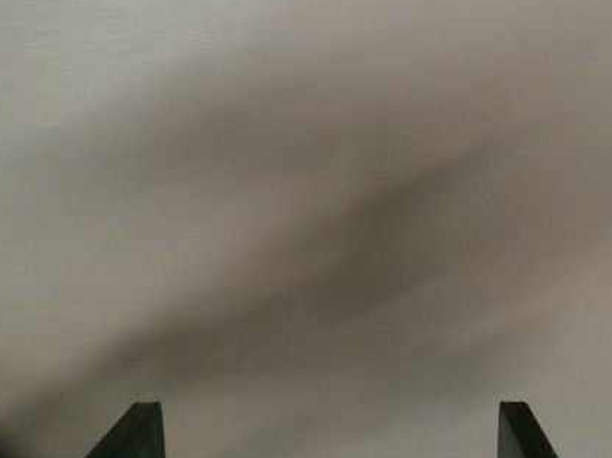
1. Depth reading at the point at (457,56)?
177 mm
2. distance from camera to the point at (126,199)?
182 mm
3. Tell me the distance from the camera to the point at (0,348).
192 mm
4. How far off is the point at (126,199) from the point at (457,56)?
114 mm
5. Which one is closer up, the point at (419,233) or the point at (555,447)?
the point at (419,233)
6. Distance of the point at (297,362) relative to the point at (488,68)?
120 mm
